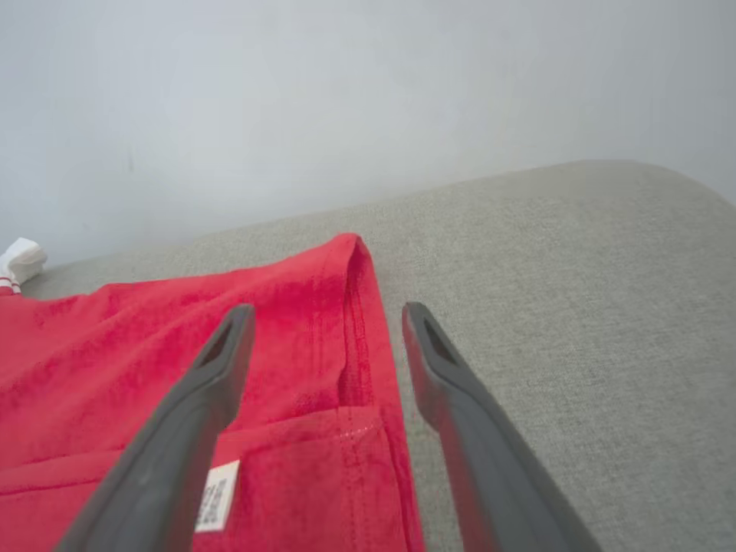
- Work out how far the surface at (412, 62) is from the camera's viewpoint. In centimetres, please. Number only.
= 41.7
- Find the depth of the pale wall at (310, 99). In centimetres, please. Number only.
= 42.6
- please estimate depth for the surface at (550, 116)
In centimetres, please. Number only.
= 47.7
